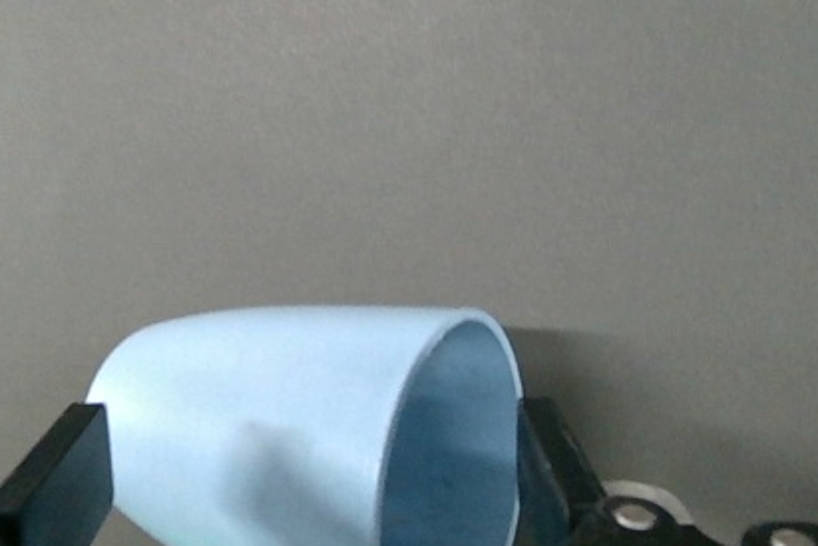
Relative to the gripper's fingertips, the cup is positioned 0.2cm right, 1.0cm up and 2.0cm back.
